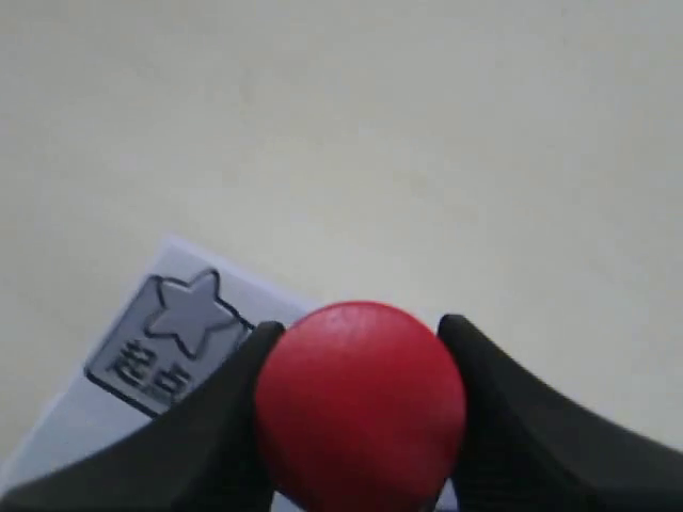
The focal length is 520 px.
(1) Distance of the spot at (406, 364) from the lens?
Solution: About 8.7 cm
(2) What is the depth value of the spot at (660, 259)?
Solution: About 21.3 cm
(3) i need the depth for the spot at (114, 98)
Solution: About 27.4 cm
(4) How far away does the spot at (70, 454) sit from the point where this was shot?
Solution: About 20.4 cm
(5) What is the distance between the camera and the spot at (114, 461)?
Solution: About 6.4 cm
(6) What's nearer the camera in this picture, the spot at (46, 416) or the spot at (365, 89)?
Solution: The spot at (46, 416)
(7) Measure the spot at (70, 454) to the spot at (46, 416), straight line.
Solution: About 1.9 cm
